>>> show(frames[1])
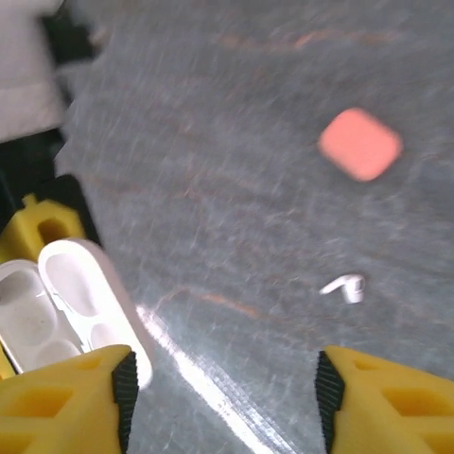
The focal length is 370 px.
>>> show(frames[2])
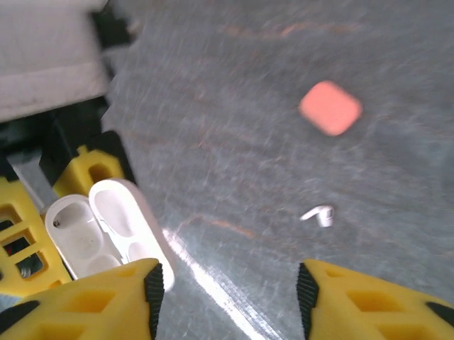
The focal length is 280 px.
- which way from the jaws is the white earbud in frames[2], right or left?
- right
